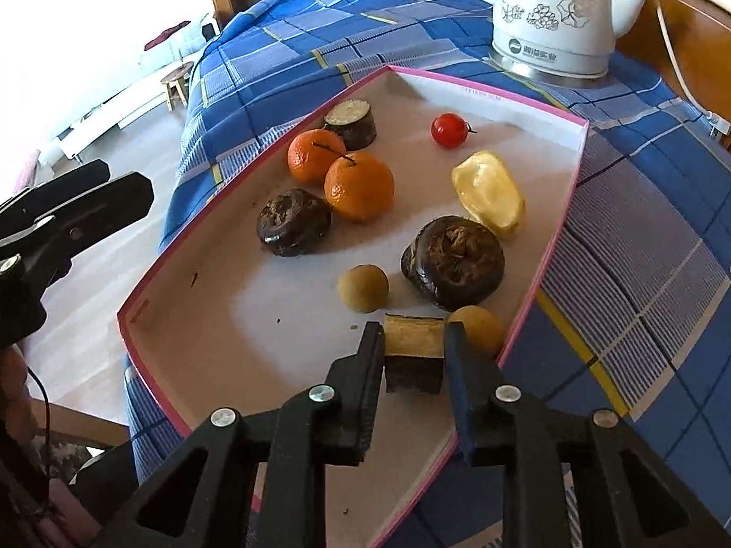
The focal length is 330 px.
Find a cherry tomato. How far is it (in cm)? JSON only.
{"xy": [448, 130], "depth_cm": 22.2}
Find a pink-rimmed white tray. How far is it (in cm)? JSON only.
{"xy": [548, 214], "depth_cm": 19.4}
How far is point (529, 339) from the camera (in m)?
0.153
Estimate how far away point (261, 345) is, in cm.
15.4
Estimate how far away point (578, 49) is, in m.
0.262
